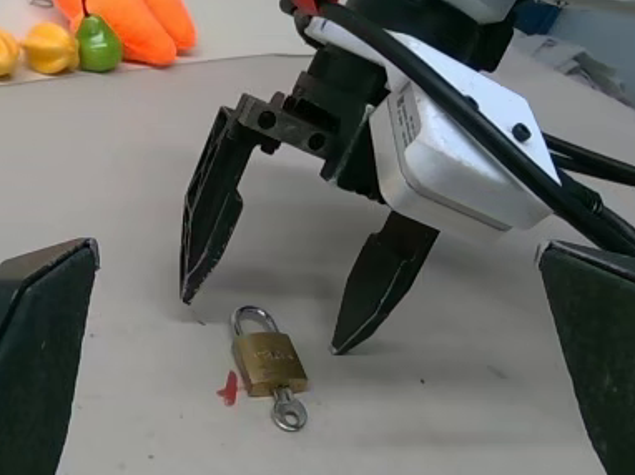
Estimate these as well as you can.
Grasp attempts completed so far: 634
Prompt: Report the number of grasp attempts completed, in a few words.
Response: 634 grasp attempts

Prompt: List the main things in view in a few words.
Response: Padlock with key, robot gripper, cables, colourful produce-like items, table

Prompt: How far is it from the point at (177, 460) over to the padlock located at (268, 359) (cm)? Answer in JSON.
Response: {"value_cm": 5.2}

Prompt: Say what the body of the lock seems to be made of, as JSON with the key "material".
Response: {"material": "brass"}

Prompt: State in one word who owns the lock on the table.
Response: Unknown

